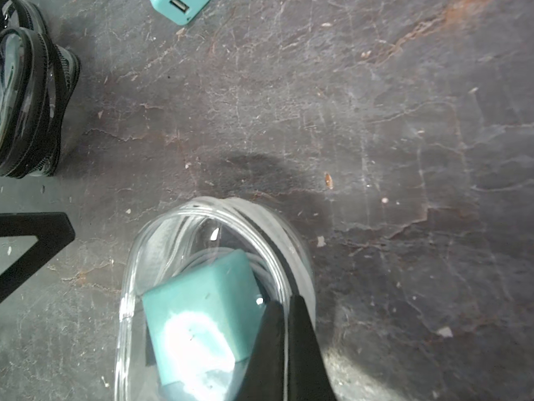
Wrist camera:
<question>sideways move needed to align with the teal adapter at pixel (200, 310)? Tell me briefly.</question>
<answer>Around 3.0 centimeters left.</answer>
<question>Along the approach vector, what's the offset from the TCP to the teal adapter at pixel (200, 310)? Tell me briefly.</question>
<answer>Roughly 0.5 centimeters ahead of the tips.</answer>
